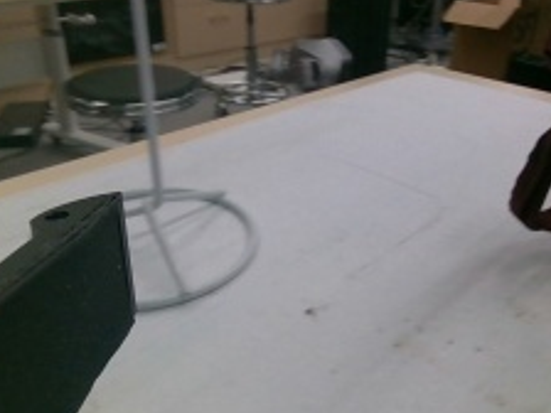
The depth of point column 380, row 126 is 537 millimeters.
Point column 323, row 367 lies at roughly 252 millimeters from the camera.
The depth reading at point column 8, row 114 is 2284 millimeters.
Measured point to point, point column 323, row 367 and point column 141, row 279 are 121 millimeters apart.
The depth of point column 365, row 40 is 1592 millimeters.
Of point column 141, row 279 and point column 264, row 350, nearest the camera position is point column 264, row 350.
